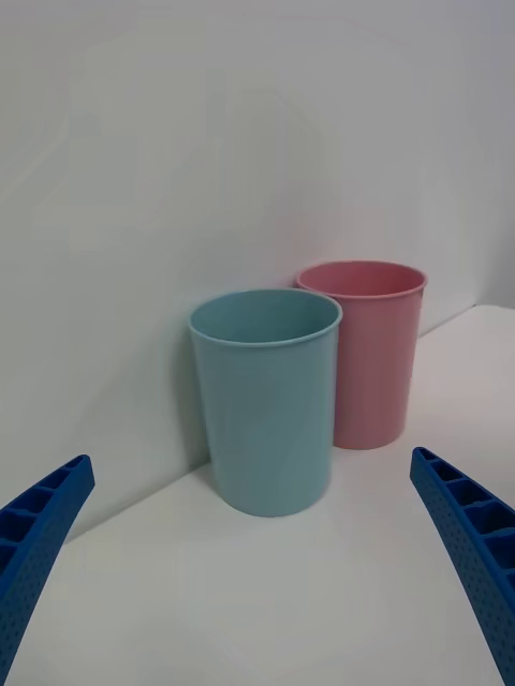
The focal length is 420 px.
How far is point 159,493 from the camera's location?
1.735 feet

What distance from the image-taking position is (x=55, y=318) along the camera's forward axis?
0.40 metres

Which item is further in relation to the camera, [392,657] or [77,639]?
[77,639]

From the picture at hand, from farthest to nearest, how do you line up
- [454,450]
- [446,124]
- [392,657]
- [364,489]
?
[446,124], [454,450], [364,489], [392,657]

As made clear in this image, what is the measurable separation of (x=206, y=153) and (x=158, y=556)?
0.43 meters

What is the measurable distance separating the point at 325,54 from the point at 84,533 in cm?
63.7

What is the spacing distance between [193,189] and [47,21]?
17.8cm

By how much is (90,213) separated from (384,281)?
15.94 inches

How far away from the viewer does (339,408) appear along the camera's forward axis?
0.56 m

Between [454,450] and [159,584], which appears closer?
[159,584]

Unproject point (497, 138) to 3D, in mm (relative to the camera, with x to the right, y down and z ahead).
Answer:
(485, -415, 839)

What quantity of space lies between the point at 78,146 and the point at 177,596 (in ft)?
1.41

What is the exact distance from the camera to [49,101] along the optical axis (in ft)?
1.13

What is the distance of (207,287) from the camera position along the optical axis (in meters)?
0.50

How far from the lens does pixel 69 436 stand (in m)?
0.44

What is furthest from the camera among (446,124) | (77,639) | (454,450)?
(446,124)

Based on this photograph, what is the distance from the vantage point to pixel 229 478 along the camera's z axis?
482 mm

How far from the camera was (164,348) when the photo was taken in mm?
486

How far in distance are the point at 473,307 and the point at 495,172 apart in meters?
0.30

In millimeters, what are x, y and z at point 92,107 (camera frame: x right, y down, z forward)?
(-143, -208, 365)

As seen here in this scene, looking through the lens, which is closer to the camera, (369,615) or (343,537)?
(369,615)

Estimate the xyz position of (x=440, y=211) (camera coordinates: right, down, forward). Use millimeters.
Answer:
(346, -251, 787)

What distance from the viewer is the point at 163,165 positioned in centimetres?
42.1
